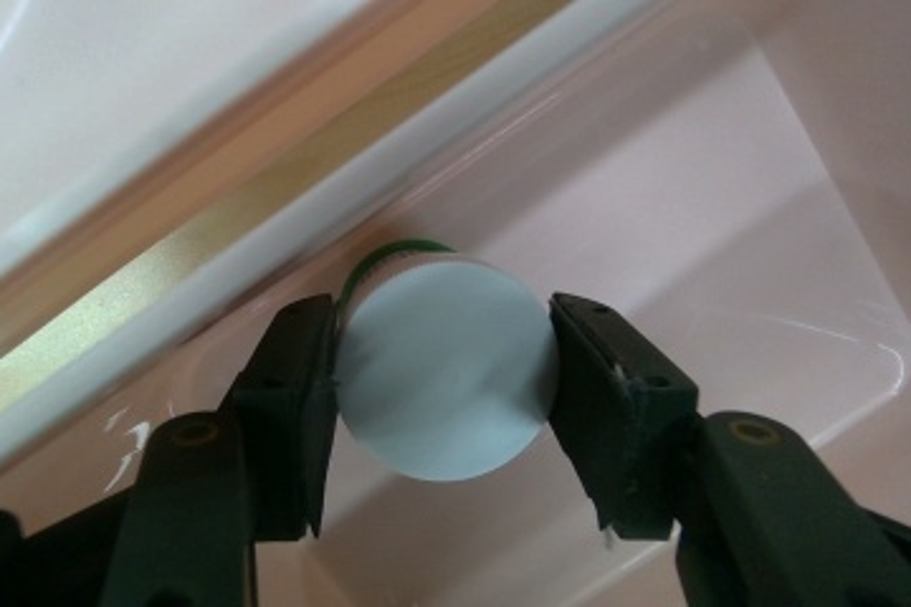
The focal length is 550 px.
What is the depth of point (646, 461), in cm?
7.4
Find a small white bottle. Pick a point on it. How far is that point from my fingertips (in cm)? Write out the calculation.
Where the fingertips would meet: at (436, 340), depth ≈ 11.4 cm
Small white bottle: at (444, 378), depth ≈ 9.3 cm
Ahead = object depth - fingertip depth = 9.3 - 11.4 = -2.1 cm
Right of the fingertips ≈ 0.0 cm
Down from the fingertips ≈ 0.5 cm
Total distance = √(ahead² + right² + down²) = √((-2.1)² + 0.0² + 0.5²) = 2.2 cm
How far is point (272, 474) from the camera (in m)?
0.075
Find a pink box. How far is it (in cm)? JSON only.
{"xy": [740, 216], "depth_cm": 16.8}
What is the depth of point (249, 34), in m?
0.150
